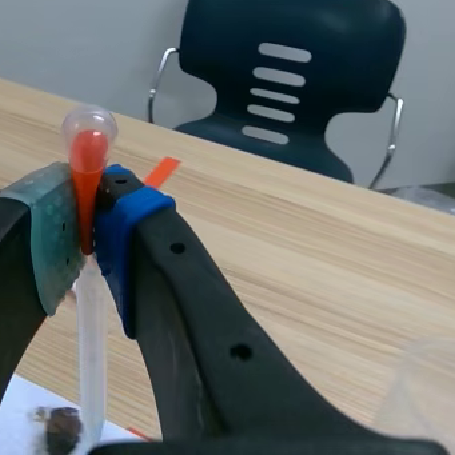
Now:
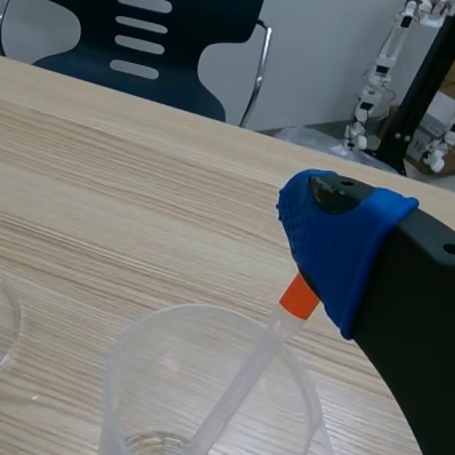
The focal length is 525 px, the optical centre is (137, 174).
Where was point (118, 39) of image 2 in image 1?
[250, 108]
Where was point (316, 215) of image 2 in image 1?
on the gripper
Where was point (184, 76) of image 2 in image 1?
[312, 141]
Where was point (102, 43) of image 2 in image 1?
[235, 111]
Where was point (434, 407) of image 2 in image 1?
on the gripper
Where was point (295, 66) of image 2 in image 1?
[413, 128]
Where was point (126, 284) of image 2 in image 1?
[339, 326]
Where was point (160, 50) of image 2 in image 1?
[290, 118]
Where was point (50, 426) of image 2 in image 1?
hidden
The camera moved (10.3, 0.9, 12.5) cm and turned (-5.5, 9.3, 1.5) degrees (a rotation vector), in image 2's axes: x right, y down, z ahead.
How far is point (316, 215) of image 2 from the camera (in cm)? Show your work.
Same point in image 1: it moves with the camera, so can't triangulate
Estimated depth ≈ 10.5 cm
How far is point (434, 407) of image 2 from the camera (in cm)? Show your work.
Same point in image 1: it moves with the camera, so can't triangulate
Estimated depth ≈ 7.9 cm
